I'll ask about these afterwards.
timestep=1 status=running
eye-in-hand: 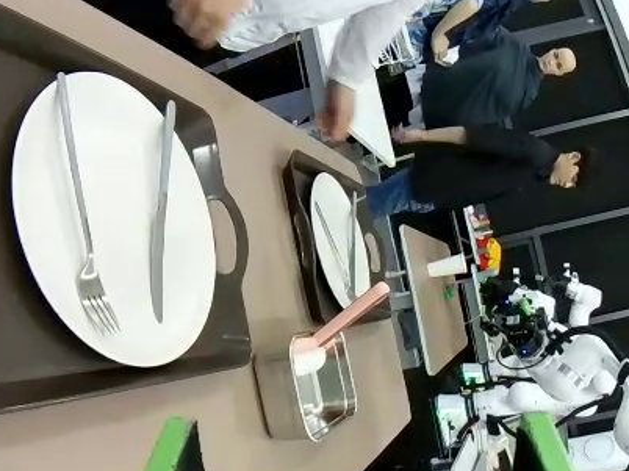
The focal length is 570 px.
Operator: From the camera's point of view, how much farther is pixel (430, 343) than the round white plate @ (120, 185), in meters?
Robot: 1.66
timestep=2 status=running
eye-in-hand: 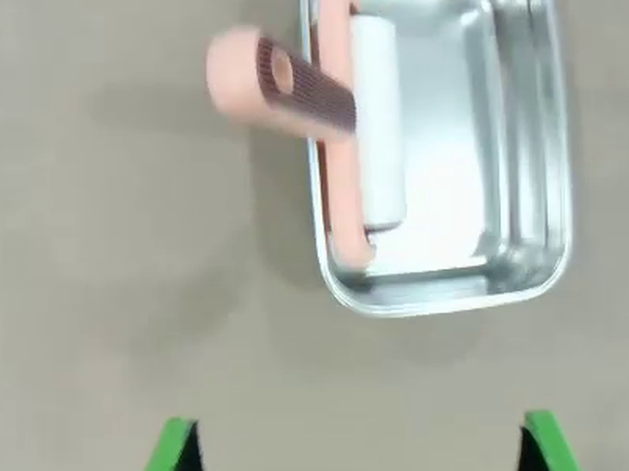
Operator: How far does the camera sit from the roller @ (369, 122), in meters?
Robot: 0.26
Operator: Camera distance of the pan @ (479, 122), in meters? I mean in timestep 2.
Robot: 0.31
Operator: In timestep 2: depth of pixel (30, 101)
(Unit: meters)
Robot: 0.28
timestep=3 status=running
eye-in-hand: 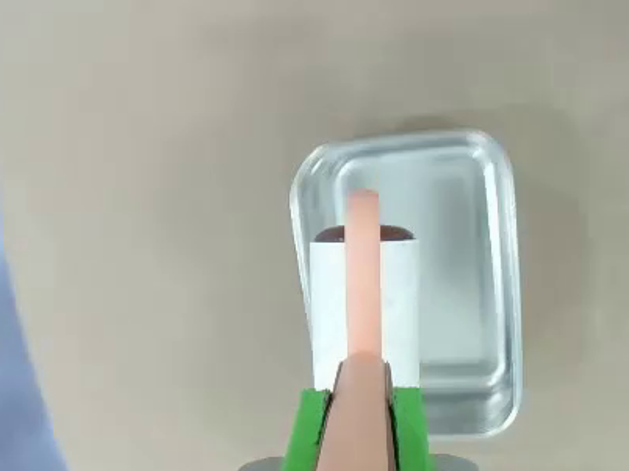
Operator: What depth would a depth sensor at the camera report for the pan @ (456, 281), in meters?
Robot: 0.36
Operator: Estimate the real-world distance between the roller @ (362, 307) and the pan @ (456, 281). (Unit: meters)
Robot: 0.20
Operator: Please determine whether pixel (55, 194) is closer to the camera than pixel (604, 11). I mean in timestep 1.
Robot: Yep
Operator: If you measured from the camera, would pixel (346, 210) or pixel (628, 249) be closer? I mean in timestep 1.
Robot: pixel (346, 210)
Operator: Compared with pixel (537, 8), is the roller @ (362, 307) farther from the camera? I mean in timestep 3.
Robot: Nope
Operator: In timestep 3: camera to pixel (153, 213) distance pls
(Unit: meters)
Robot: 0.44
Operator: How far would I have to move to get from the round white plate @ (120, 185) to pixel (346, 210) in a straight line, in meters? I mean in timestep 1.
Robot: 0.65
